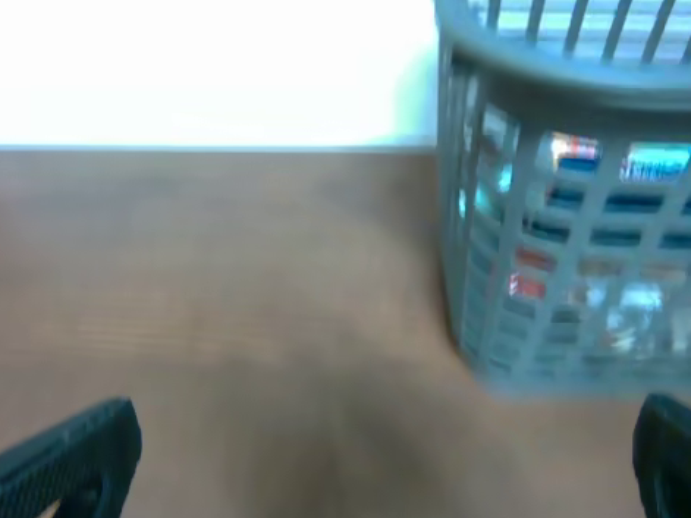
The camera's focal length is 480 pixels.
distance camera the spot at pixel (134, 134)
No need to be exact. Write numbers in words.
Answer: sixty-six centimetres
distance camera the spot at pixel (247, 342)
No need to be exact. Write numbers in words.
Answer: forty-two centimetres
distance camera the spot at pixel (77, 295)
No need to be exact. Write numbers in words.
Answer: forty-six centimetres
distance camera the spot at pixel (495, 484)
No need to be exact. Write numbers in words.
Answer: thirty-two centimetres
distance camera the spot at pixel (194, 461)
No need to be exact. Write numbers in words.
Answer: thirty-four centimetres
